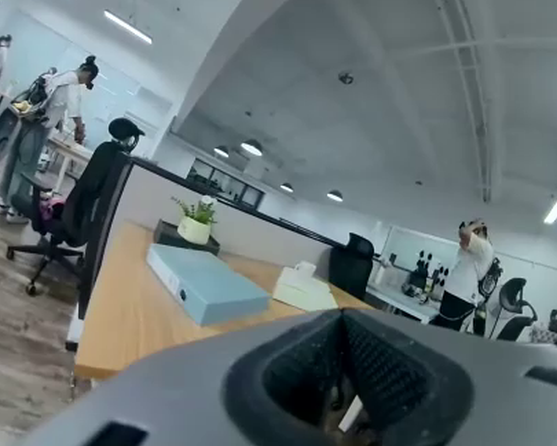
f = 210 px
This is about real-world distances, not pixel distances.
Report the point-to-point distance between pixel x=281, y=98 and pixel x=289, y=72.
I get 0.8 metres.
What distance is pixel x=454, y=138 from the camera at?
I'd estimate 2.6 metres.
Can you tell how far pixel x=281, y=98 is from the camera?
4.0 metres from the camera.
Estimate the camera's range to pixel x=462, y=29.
It's roughly 1.0 metres from the lens.
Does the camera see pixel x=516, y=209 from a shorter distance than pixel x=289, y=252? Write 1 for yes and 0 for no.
0
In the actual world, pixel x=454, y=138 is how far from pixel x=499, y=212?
The distance is about 2.6 metres.
